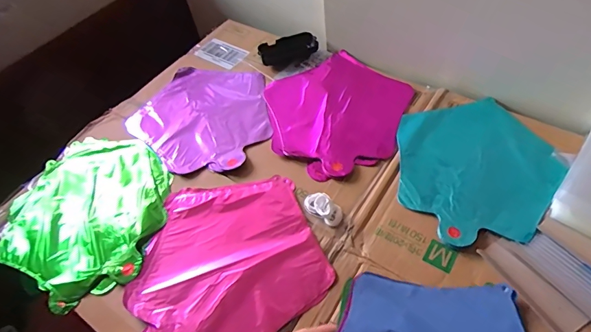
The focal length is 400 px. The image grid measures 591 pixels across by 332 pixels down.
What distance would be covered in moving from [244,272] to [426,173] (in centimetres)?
28.1

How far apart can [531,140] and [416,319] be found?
0.34 m

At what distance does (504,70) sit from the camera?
2.031ft

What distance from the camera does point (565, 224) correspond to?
48.9 cm

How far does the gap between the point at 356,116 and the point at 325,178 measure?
13.0cm

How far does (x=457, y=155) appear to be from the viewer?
22.60 inches

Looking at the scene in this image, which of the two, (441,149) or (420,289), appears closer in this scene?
(420,289)

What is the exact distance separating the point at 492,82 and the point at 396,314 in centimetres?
40.9

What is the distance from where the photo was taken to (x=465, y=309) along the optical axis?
1.440 ft

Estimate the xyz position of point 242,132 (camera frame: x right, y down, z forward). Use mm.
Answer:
(-86, -54, 642)

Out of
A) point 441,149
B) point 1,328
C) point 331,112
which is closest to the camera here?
point 441,149

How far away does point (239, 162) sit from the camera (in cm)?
59.7

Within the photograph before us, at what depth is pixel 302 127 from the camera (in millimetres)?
630

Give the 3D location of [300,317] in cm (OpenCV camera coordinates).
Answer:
(0.6, 17.5, 46.7)

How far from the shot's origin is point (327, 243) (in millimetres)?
514

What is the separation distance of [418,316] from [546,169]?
11.24 inches

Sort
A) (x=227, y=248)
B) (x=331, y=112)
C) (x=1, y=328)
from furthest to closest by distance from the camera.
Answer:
(x=1, y=328)
(x=331, y=112)
(x=227, y=248)

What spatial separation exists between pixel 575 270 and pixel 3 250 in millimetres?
743

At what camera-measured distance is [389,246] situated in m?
0.50

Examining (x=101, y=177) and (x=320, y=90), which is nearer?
(x=101, y=177)

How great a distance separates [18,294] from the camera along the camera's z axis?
125.0cm

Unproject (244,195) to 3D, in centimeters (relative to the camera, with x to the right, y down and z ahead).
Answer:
(-7.3, 4.1, 56.6)
